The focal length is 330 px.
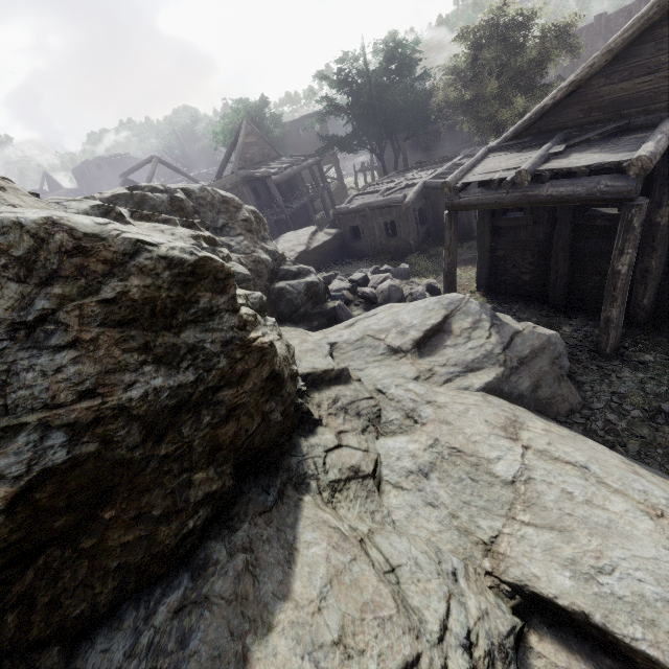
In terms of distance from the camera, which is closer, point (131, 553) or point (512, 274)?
point (131, 553)

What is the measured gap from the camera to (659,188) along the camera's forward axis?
7.96m

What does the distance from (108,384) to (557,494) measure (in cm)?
553

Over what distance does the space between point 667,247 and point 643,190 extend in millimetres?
1545

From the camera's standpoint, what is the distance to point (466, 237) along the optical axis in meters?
18.2

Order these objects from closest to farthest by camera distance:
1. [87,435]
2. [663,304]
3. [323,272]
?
[87,435], [663,304], [323,272]

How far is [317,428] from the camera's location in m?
5.72

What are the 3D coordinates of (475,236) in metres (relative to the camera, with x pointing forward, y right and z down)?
(17.83, 7.49, -5.21)

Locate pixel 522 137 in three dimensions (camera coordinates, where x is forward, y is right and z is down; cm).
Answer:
(1001, 561, -590)

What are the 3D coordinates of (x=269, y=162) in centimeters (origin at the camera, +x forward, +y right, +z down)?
(2658, -519, -1366)

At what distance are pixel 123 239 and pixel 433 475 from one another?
506 centimetres

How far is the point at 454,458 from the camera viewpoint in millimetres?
5328

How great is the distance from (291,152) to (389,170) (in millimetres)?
12952

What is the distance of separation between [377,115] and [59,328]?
31.1m

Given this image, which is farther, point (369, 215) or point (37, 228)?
point (369, 215)

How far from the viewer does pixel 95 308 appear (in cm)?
281

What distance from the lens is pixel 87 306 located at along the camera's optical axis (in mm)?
2781

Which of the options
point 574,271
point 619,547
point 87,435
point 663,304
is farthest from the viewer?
point 574,271

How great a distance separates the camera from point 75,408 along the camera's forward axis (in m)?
2.54

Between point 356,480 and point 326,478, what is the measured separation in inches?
20.3

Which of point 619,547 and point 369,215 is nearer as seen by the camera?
point 619,547

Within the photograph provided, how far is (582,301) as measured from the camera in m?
10.6

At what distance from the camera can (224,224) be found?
31.6 feet
